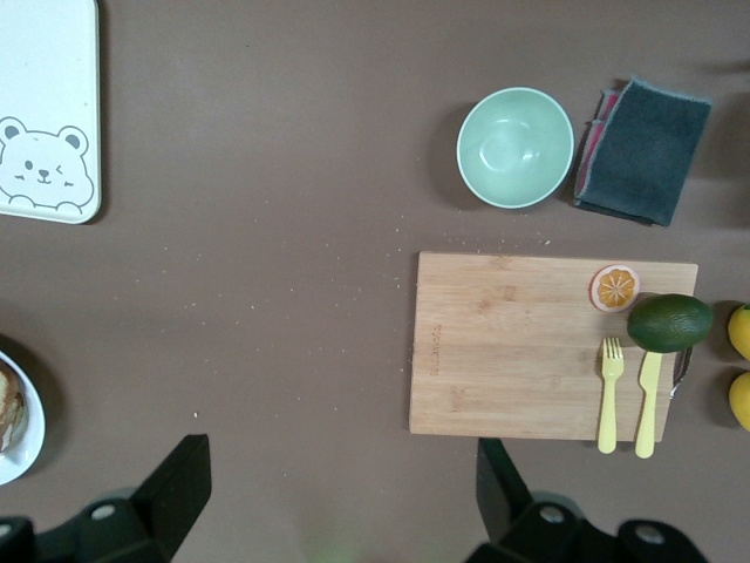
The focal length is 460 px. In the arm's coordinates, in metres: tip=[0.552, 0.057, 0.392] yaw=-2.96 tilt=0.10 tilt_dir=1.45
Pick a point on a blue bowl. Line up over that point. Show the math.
Blue bowl: at (513, 149)
Where the gripper would land: (375, 263)
Gap right in the picture ≈ 0.154 m
Gap up in the picture ≈ 0.131 m
Picture right, in the arm's axes = (cos(yaw), sin(yaw)) = (cos(-2.96), sin(-2.96)) = (-0.984, -0.181)
Picture up, in the arm's axes = (-sin(yaw), cos(yaw)) = (0.181, -0.984)
Move = gap right × picture right + gap up × picture up = 0.154 × (-0.984, -0.181) + 0.131 × (0.181, -0.984) = (-0.128, -0.157) m
Goal = tip + move = (0.552, 0.057) + (-0.128, -0.157) = (0.424, -0.100) m
Length of the move = √((-0.128)² + (-0.157)²) = 0.203 m
Already lined up (within 0.02 m)? 0.203 ≥ 0.02, so no
